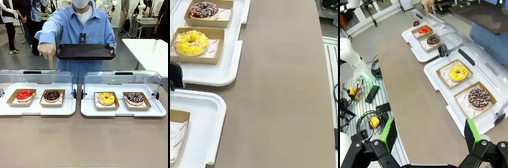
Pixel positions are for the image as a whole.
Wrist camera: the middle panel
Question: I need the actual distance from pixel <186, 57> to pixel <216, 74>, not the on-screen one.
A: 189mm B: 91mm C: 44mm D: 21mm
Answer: B

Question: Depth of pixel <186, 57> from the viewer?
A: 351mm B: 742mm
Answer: B

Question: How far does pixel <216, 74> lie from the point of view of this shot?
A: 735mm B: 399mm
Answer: A

